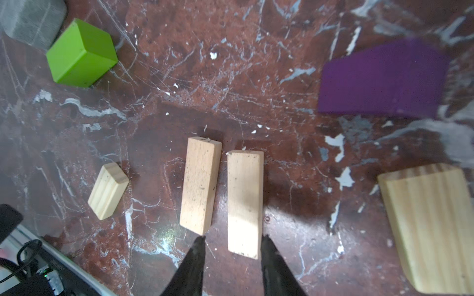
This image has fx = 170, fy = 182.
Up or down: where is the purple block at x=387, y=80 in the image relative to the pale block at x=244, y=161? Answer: up
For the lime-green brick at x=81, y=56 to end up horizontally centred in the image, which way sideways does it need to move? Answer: right
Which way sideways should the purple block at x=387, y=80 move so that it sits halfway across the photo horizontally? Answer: left
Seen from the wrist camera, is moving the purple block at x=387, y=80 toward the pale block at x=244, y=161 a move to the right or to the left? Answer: left
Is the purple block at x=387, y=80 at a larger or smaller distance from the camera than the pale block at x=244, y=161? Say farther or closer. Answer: closer
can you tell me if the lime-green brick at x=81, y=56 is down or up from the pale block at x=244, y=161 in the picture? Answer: up
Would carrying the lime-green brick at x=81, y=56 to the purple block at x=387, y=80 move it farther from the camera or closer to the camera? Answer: closer
